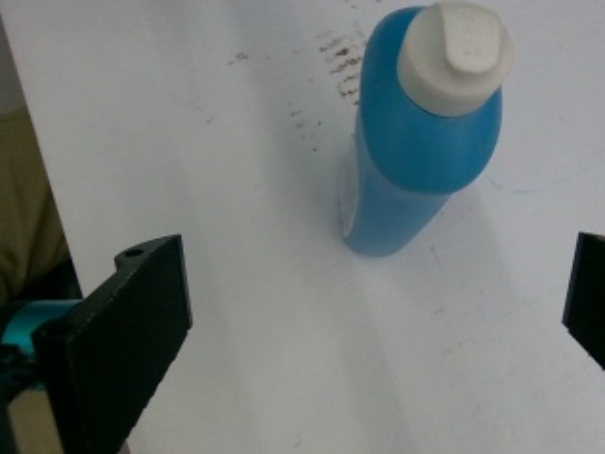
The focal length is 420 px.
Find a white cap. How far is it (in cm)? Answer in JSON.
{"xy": [457, 54], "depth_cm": 11.0}
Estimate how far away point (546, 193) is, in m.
0.312
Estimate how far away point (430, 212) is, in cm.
18.7
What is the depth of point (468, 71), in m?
0.110
